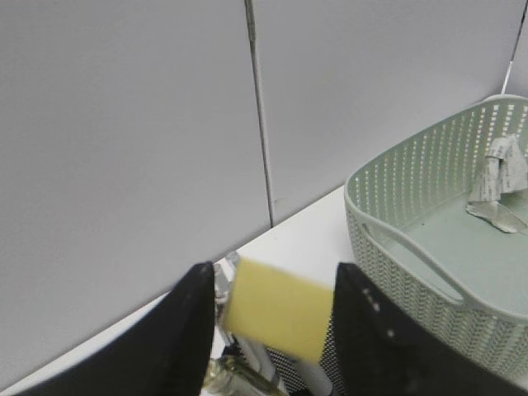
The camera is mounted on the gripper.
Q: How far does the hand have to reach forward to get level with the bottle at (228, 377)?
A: About 28 millimetres.
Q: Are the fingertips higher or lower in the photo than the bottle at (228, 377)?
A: The fingertips are higher in the photo.
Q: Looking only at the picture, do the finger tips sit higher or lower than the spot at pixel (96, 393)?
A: The finger tips are higher in the picture.
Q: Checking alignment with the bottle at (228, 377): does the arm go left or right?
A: Left, no doubt.
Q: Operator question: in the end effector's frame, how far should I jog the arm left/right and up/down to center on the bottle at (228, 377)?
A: The gripper should go 17 millimetres left and 63 millimetres down.
